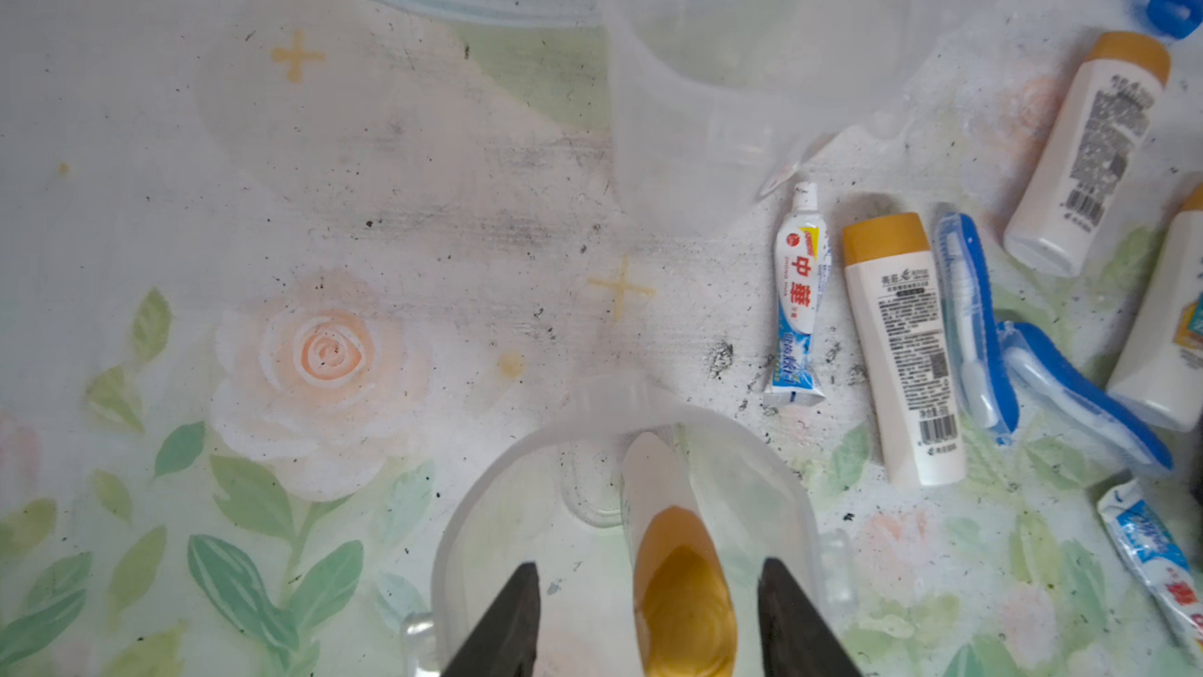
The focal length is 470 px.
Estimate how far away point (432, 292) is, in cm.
22.2
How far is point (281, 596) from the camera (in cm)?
21.0
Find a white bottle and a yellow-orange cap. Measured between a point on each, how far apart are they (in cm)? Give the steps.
White bottle: pixel (1098, 133), depth ~ 22.6 cm
Yellow-orange cap: pixel (880, 238), depth ~ 21.9 cm
Offset across the image ~ 12.0 cm
Depth offset = 22.6 - 21.9 = 0.7 cm
Straight-line distance = sqrt(offset across the image**2 + depth offset**2) = sqrt(12.0**2 + 0.7**2) = 12.0 cm
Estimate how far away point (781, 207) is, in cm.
23.8
